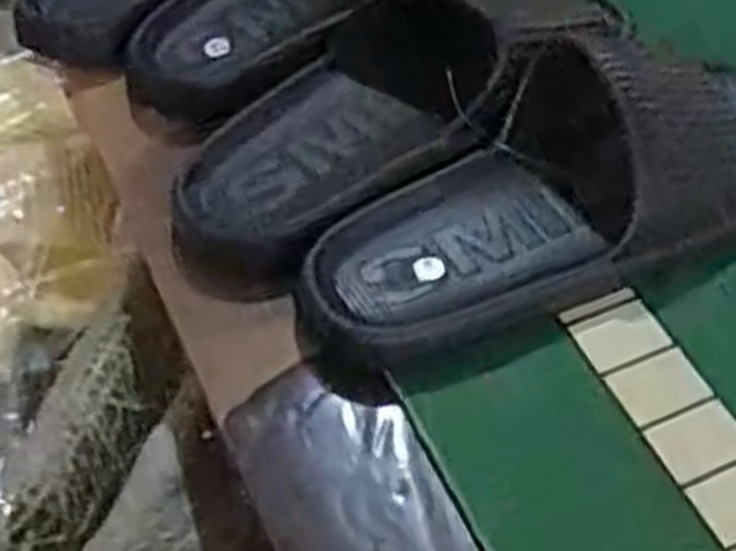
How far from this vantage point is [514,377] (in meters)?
0.483

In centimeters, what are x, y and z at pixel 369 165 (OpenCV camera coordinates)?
(0.1, -5.3, 54.2)

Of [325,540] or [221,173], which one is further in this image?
[221,173]

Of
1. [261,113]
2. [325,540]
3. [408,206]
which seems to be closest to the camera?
[325,540]

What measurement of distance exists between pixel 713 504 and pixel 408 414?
13.1 centimetres

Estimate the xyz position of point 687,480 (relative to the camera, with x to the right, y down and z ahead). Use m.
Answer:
(0.131, 0.084, 0.448)

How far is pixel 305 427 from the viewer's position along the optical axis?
46.9 centimetres

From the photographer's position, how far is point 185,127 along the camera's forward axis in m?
0.621

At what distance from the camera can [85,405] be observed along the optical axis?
562 millimetres

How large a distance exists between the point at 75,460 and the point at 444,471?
7.46 inches

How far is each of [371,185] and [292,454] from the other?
138 mm

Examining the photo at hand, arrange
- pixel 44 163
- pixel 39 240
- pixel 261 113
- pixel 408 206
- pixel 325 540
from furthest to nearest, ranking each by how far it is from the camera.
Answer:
1. pixel 44 163
2. pixel 39 240
3. pixel 261 113
4. pixel 408 206
5. pixel 325 540

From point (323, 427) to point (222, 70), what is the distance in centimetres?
23.4

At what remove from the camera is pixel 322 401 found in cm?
48.0

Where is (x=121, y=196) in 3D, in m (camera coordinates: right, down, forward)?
(-0.138, -0.044, 0.635)

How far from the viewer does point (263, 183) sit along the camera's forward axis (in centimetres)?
55.9

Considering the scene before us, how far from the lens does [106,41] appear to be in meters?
0.649

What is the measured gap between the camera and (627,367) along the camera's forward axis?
485mm

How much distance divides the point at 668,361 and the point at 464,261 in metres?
0.102

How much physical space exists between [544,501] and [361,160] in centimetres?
19.5

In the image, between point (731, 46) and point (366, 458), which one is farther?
point (731, 46)

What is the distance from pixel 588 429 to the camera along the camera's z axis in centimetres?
46.5
